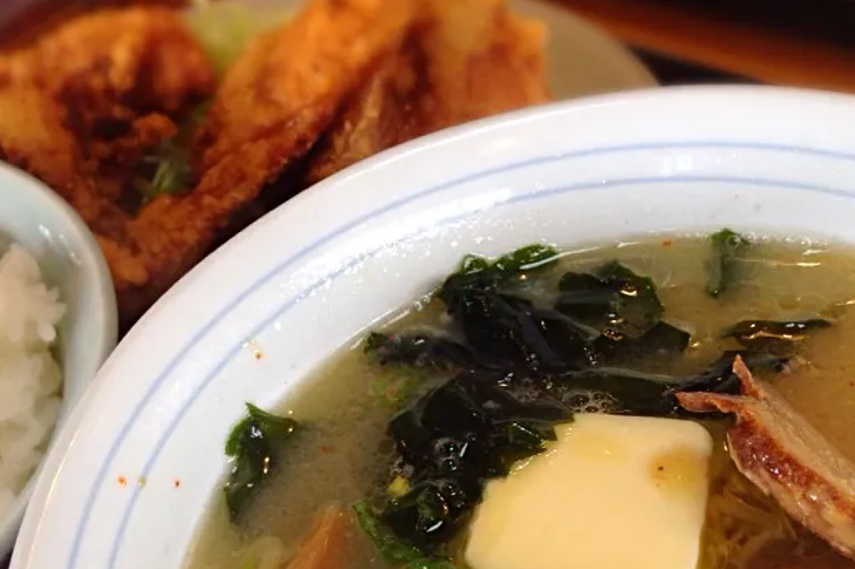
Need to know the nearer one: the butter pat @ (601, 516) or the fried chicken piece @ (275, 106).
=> butter pat
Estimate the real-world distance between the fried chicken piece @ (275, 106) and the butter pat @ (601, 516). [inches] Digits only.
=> 4.5
